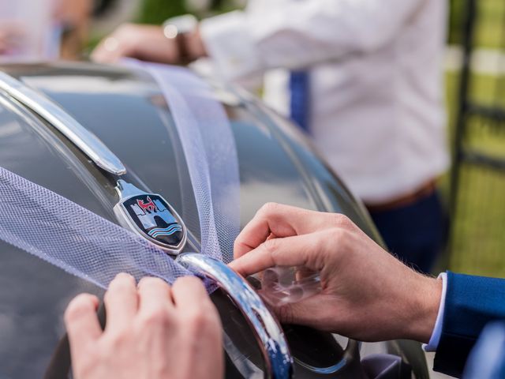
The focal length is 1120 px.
Q1. How far is the white shirt cuff at column 439, row 318 located from the blue and red crest badge at column 150, row 217 (centimeters)?
A1. 24.9 centimetres.

Q2. What depth does the camera see the white shirt cuff at column 439, row 318 at (centimeters)?
A2. 90.1 centimetres.

Q3. Distance of the blue and red crest badge from the lens (centimeters)?
A3. 84.7 centimetres.

Q4. distance camera the wristwatch
In centimeters, please.
A4. 151.4 centimetres.

Q5. Which one is deeper in the image, the surface at column 237, row 35 or the surface at column 281, row 228?
A5. The surface at column 237, row 35.

Q6. how far away is the surface at column 342, row 279 from the camera in this shot
In centimeters, please.
A6. 84.7 centimetres.

